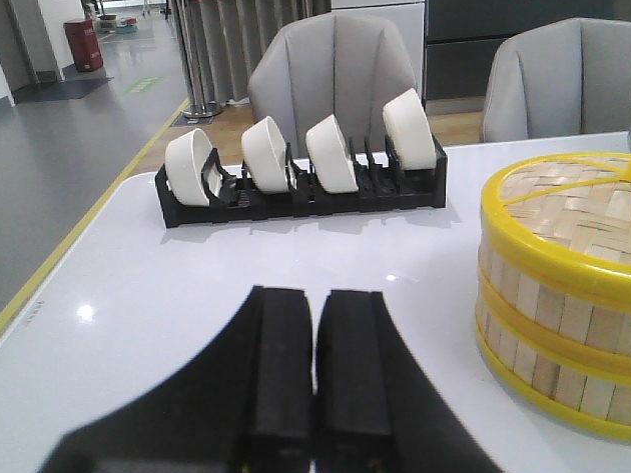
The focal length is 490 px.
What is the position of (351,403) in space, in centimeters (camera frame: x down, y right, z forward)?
(2.7, 0.6, 8.0)

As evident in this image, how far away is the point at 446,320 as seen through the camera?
497mm

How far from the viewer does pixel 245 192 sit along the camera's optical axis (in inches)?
29.41

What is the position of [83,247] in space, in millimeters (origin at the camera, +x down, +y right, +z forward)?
(15, -317, 679)

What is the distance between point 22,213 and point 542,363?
113.05 inches

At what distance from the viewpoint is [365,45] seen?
137.7 cm

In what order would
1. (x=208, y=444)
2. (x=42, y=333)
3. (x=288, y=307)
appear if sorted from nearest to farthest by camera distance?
1. (x=208, y=444)
2. (x=288, y=307)
3. (x=42, y=333)

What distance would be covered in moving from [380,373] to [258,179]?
2.021 feet

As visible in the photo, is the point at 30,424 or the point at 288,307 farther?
the point at 30,424

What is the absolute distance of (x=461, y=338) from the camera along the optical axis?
0.474m

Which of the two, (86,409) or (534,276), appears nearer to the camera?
(534,276)

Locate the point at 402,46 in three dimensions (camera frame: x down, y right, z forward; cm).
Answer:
(-52.6, 23.9, 133.9)

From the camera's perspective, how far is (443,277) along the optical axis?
0.557 metres

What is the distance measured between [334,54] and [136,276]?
104.7 cm

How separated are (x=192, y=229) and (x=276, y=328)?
24.61 inches

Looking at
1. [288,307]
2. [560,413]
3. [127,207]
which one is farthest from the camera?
[127,207]

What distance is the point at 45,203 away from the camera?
2.731 metres

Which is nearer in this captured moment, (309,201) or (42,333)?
(42,333)

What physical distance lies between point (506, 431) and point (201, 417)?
0.373m

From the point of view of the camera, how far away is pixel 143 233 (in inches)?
27.57

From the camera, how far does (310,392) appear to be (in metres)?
0.085

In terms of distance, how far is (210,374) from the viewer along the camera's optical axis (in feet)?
0.270

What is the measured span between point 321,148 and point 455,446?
0.610 metres
